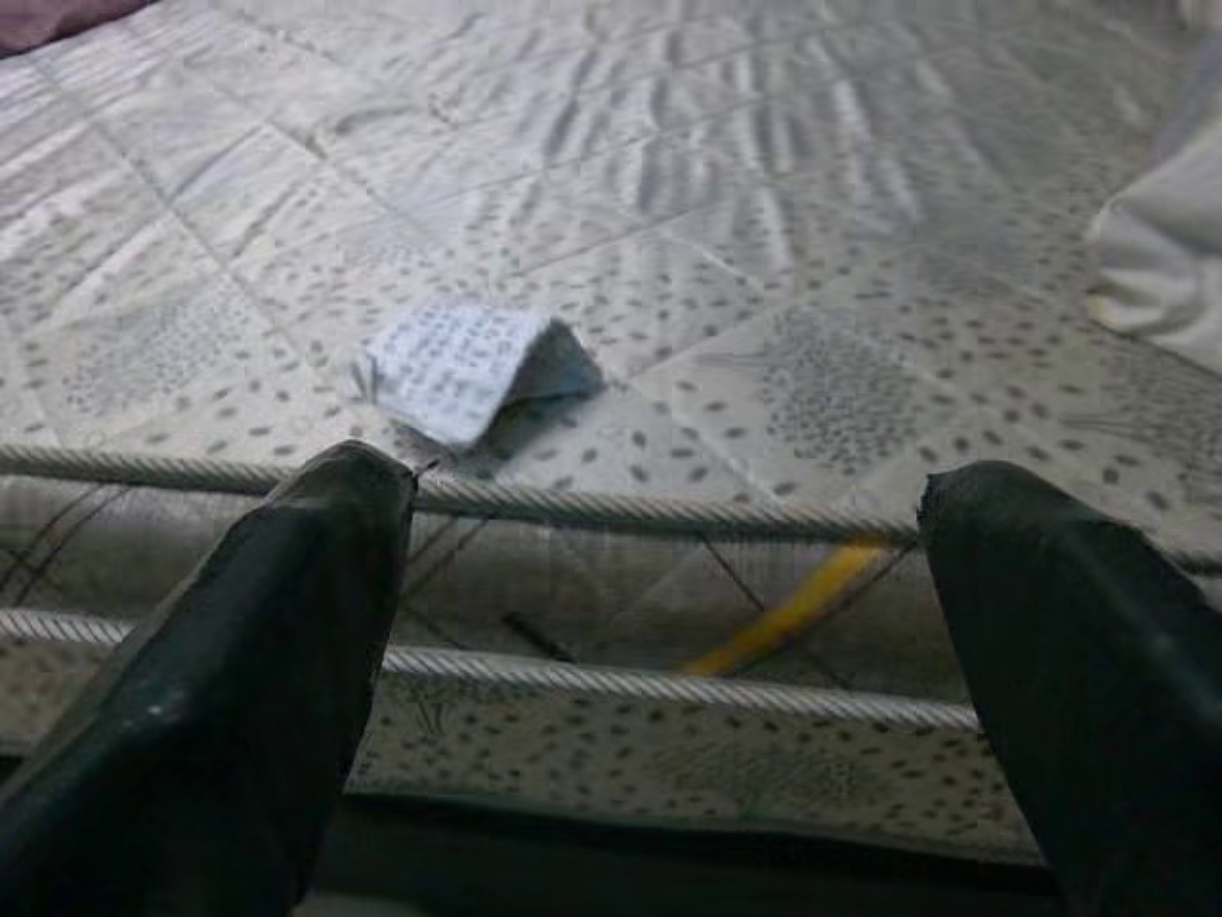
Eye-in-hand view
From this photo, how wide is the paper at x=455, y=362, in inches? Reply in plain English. The real-world width of the paper at x=455, y=362 is close to 2.9 in.
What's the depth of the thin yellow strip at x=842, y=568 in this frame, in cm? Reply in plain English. The thin yellow strip at x=842, y=568 has a depth from the camera of 26.5 cm.
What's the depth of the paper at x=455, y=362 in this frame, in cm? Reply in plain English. The camera is separated from the paper at x=455, y=362 by 29.2 cm.
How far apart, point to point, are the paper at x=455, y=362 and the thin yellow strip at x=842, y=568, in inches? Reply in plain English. Going straight from the paper at x=455, y=362 to the thin yellow strip at x=842, y=568 covers 6.3 in.
